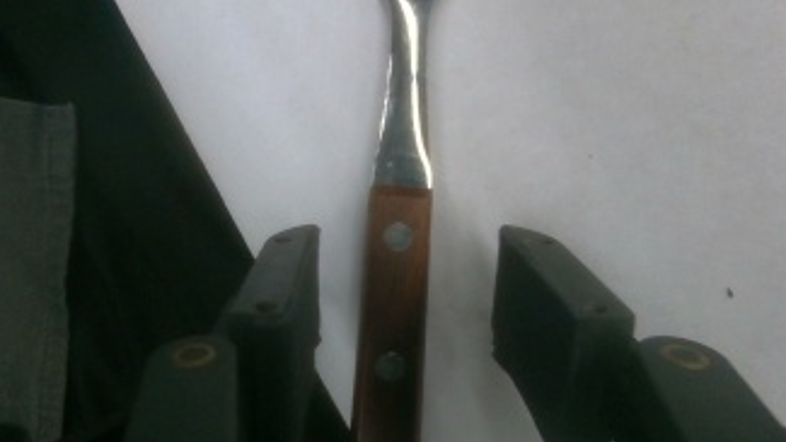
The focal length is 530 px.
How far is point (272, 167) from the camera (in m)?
0.12
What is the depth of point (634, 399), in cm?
6.3
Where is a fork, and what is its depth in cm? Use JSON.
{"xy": [402, 189], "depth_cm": 11.6}
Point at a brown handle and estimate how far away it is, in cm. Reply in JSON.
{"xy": [390, 358], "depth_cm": 11.7}
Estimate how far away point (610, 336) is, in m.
0.07
